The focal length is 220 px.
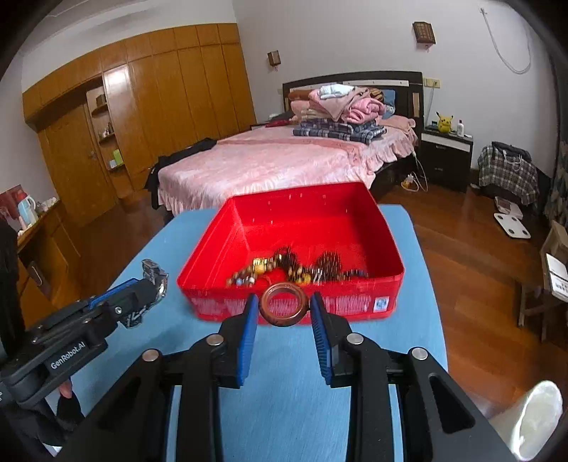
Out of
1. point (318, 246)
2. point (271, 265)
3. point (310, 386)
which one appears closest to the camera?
point (310, 386)

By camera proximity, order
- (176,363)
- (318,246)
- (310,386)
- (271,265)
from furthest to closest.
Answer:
(318,246) > (271,265) > (310,386) > (176,363)

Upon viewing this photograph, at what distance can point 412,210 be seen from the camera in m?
1.289

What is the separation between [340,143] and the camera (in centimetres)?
113.8

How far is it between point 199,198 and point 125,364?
0.776 meters

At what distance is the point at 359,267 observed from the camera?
0.291m

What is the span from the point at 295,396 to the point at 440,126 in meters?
2.019

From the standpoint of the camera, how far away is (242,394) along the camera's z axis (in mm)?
175

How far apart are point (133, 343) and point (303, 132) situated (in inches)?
59.11

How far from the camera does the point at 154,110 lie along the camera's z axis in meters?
2.231

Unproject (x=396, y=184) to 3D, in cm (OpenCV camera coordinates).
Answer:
(92.9, -47.7, 160.2)

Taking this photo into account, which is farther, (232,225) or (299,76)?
(299,76)

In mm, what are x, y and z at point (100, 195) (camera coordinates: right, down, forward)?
(-2785, -714, 2374)

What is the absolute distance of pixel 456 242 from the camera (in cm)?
96.5

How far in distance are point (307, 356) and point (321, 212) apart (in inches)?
10.35

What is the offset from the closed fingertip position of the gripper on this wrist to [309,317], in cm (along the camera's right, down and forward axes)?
(2.5, 4.3, 9.4)

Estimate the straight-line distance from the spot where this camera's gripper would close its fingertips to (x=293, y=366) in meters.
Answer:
0.111

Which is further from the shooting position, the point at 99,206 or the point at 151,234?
the point at 99,206

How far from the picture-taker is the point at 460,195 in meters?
1.354

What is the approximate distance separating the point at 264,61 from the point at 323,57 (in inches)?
44.30

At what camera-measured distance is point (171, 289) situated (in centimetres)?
31.3

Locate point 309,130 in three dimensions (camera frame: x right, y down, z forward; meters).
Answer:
(0.168, -0.758, 1.335)

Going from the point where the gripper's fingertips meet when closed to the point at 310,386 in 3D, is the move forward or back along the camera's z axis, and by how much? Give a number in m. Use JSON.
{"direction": "forward", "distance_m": 0.045}

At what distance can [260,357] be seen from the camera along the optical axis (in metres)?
0.208

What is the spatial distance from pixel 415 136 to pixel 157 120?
3.165 meters

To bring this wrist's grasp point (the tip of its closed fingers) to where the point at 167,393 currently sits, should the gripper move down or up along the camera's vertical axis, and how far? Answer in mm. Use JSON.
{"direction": "down", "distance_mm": 19}

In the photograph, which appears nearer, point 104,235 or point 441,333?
point 441,333
